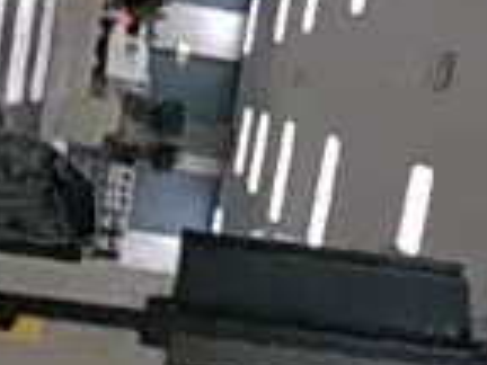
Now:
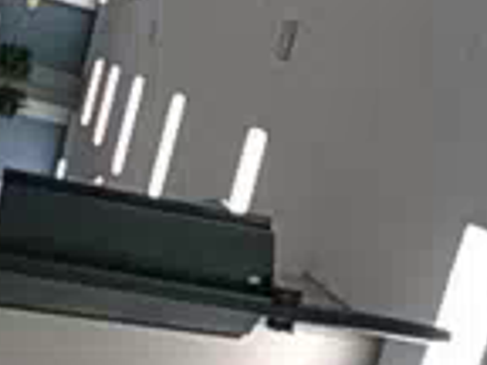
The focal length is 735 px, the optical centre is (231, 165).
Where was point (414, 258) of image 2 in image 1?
out of view
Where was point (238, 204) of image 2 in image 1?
[407, 247]
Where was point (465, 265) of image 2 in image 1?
out of view
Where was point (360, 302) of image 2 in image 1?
out of view
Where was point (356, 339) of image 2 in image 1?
out of view
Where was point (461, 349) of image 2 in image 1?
out of view
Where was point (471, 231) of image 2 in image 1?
out of view
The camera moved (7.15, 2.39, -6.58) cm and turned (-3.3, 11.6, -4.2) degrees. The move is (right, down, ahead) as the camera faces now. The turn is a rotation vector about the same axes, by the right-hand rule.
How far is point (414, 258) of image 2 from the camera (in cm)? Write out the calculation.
In image 1: out of view, so can't triangulate
Depth by eye ≈ 275.1 cm
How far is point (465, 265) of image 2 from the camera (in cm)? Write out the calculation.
In image 1: out of view, so can't triangulate
Depth by eye ≈ 246.2 cm
